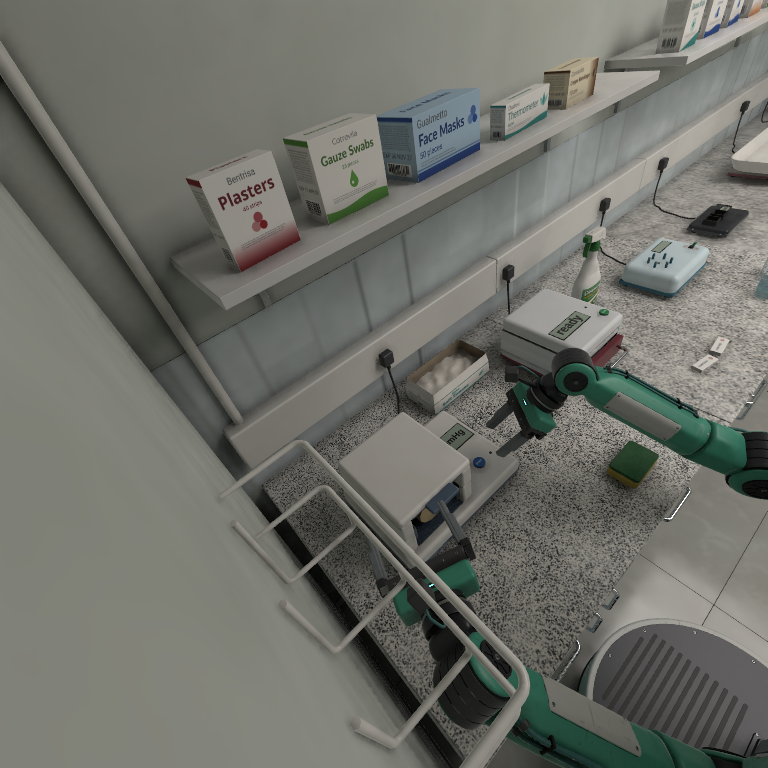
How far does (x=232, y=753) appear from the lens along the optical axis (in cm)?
7.8

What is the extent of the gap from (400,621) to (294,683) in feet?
2.25

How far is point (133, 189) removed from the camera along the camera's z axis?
1.944 ft

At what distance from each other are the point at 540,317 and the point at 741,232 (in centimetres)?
104.5

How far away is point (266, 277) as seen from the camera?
1.823 feet

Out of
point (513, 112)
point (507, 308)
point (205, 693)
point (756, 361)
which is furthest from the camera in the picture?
point (507, 308)

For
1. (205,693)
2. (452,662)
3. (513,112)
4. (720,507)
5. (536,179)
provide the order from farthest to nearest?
(720,507) > (536,179) > (513,112) > (452,662) > (205,693)

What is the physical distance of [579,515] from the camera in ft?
2.76

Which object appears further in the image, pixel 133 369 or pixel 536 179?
pixel 536 179

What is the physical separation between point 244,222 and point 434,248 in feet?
2.05

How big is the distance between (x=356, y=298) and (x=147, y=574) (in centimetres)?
90.1

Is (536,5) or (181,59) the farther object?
(536,5)

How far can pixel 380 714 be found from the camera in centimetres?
38.5

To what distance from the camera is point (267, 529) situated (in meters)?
0.40

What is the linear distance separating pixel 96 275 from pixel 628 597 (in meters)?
1.88

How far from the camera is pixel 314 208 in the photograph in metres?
0.65

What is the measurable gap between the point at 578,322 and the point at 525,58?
65.7cm

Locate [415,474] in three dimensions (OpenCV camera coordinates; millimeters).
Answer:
(61, 175, 771)

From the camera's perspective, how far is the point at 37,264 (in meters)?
0.30

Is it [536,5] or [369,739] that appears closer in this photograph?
[369,739]

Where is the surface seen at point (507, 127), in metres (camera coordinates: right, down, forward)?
(0.242, -0.503, 0.782)

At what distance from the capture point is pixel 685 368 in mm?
1069

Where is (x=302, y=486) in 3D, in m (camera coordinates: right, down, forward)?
(-0.207, 0.261, 1.013)
